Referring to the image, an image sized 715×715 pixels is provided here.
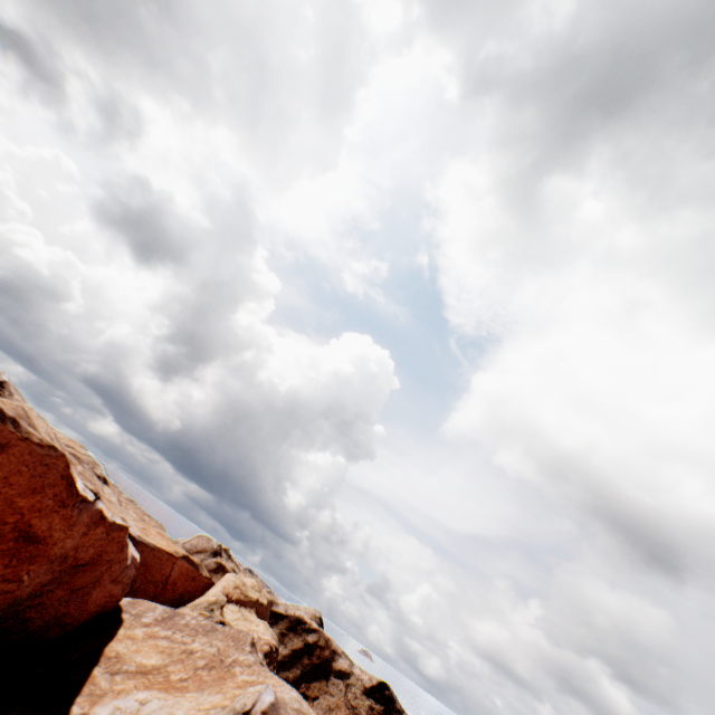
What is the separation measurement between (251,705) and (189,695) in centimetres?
477

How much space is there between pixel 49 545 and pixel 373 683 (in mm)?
41493

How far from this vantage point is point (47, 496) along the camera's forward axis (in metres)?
13.7

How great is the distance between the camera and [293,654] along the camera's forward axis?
42.5m

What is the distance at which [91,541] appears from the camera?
1773 centimetres

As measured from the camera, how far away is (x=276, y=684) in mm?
19484

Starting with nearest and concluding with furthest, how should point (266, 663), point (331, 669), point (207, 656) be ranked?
point (207, 656)
point (266, 663)
point (331, 669)

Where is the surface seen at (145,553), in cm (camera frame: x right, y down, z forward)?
(-1895, 1755, 3200)

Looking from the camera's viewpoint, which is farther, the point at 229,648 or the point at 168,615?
the point at 168,615

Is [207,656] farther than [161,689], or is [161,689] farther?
[207,656]

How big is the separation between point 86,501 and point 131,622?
11814mm

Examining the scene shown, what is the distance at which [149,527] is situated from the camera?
126ft

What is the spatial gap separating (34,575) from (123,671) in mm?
7585

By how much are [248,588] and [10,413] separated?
38.0 meters

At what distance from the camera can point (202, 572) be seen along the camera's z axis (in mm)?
37125

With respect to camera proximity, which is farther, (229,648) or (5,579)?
(229,648)

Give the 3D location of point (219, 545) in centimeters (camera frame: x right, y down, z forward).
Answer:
(-2114, 2885, 5478)

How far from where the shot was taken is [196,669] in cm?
1939

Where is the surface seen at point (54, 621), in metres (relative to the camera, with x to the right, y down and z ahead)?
(-16.09, 14.02, 18.97)

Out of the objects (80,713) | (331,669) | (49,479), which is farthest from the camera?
(331,669)

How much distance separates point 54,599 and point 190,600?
21.0 m

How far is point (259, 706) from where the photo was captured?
15.1 meters

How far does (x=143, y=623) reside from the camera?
22266mm
